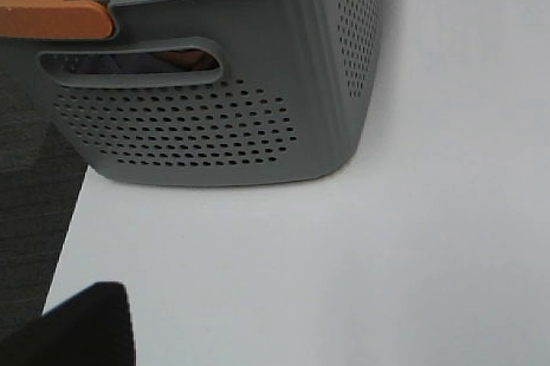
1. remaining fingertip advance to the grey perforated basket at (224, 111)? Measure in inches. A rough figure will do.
about 11 in
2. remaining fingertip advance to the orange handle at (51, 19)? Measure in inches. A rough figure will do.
about 9 in
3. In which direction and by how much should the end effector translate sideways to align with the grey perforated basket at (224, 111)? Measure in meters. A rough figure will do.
left 0.09 m
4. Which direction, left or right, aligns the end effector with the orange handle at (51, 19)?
left
